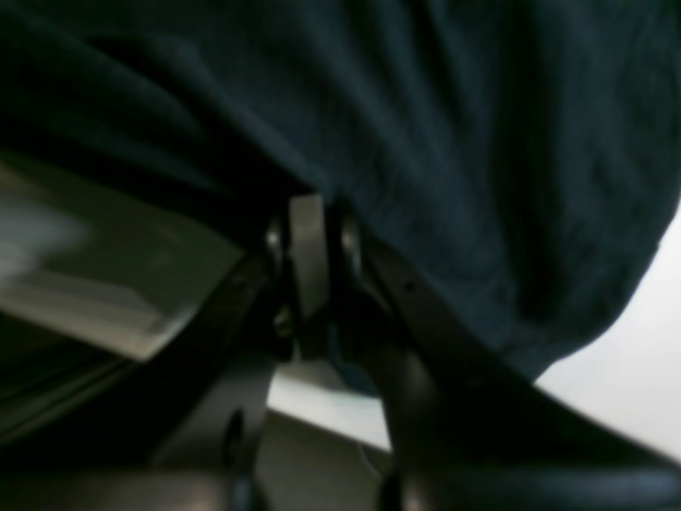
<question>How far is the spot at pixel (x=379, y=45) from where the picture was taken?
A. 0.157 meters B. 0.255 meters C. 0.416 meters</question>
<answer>A</answer>
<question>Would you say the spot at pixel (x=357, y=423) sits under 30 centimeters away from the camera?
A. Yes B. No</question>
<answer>A</answer>
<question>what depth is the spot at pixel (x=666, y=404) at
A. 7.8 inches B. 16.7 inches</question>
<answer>A</answer>
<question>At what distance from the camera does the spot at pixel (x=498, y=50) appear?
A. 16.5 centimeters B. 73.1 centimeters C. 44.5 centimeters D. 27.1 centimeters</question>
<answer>A</answer>
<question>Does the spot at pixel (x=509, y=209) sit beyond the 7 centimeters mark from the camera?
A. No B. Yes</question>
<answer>B</answer>
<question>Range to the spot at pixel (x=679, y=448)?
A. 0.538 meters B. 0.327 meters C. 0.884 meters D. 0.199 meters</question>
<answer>D</answer>
